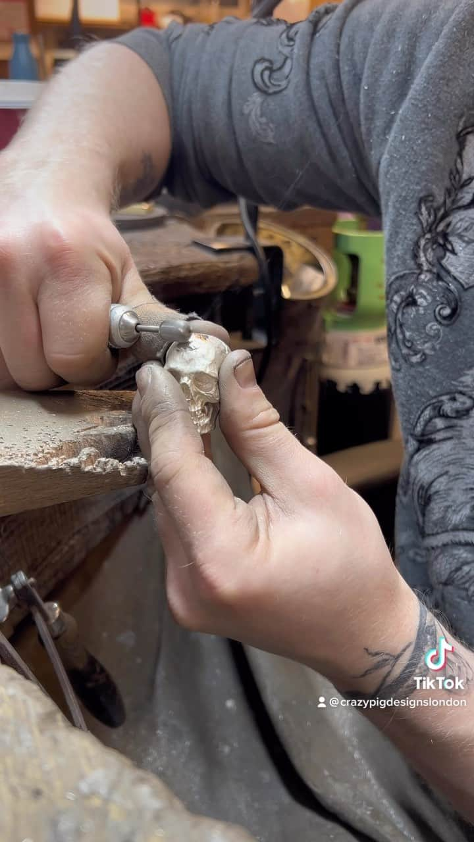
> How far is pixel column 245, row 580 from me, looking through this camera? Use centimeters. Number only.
27.9
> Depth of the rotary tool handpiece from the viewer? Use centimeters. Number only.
34.2
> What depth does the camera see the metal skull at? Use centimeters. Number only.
33.2
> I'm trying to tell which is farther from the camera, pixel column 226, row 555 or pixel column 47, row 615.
pixel column 47, row 615
